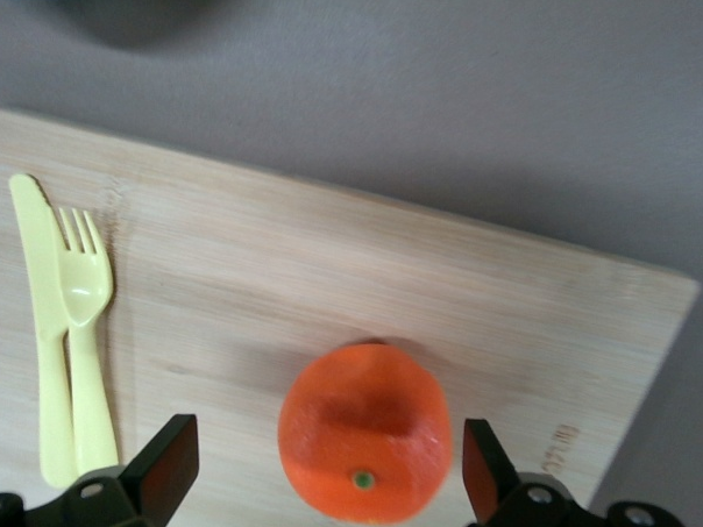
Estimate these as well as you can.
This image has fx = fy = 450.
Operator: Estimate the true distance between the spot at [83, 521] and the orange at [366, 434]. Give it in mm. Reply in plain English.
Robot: Around 99 millimetres, point to point.
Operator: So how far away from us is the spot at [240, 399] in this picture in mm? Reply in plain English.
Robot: The depth is 232 millimetres.
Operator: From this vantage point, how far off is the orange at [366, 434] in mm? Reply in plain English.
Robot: It's roughly 169 millimetres from the lens.
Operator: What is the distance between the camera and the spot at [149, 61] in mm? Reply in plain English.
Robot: It's 200 millimetres away.
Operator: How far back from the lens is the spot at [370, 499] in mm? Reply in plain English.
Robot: Close to 172 millimetres.
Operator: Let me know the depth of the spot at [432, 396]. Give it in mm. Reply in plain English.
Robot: That's 182 millimetres.
